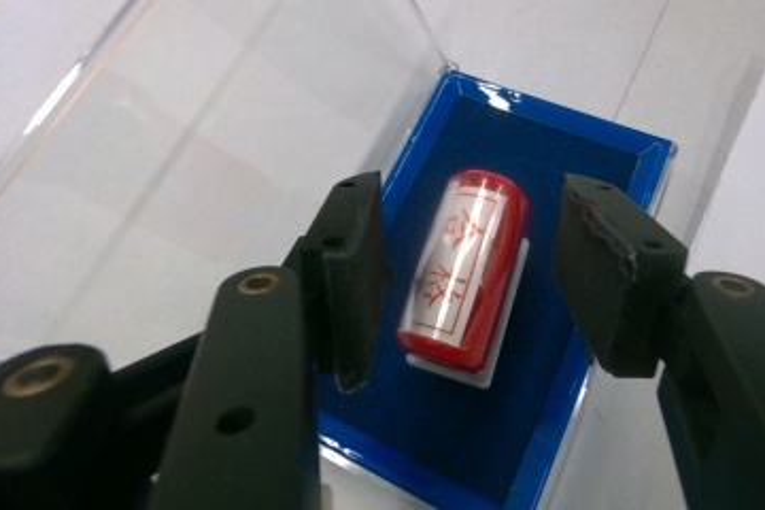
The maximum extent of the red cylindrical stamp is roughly 5 cm.
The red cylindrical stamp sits 11 cm from the camera.
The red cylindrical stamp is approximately 2 cm in width.
